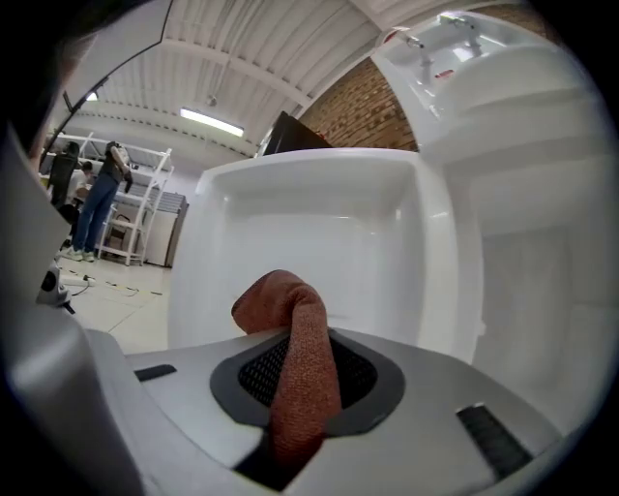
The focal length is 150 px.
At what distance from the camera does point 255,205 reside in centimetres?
18.5

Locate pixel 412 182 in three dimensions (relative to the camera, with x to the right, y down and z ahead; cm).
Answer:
(9.9, -6.3, 11.8)

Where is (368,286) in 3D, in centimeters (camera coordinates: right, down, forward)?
(5.6, 3.7, 13.2)

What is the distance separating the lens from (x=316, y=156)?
0.450 ft

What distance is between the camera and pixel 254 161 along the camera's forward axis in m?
0.156

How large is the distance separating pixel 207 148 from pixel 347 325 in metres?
4.240

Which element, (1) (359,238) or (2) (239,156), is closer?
(1) (359,238)

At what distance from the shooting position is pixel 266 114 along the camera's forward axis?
204.7 cm

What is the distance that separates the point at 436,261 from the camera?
0.092m

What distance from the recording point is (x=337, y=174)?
0.147m

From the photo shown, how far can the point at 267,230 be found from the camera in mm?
174

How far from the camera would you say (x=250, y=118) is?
210.4cm

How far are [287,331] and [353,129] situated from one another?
112.0cm

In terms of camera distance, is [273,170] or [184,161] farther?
[184,161]

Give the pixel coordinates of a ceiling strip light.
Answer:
[212,121]

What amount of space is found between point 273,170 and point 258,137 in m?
3.438

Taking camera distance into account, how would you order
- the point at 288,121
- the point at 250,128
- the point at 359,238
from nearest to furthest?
the point at 359,238, the point at 288,121, the point at 250,128

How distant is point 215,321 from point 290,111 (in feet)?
9.835
